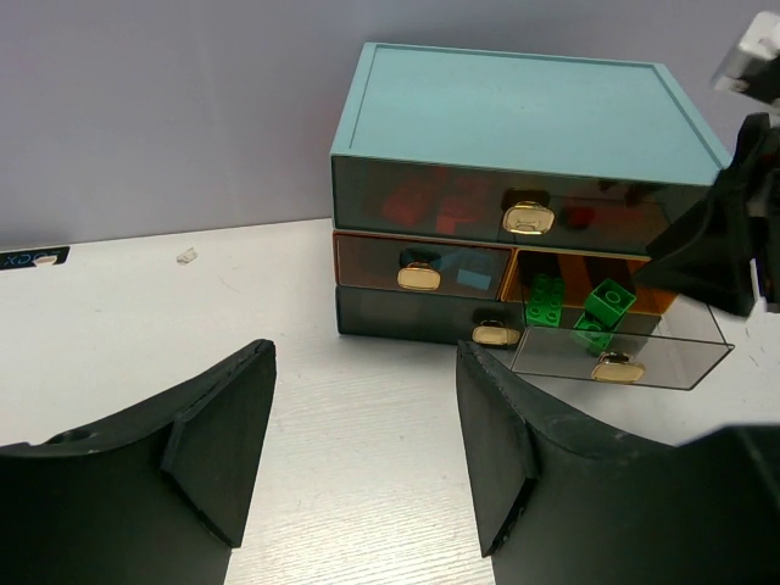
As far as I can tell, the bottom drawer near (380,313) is 51.1 centimeters from the camera.
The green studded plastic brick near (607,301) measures 3.4 centimeters across.
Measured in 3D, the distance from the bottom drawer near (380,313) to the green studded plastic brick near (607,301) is 22.1 centimeters.
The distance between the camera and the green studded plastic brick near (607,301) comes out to 43.2 centimeters.
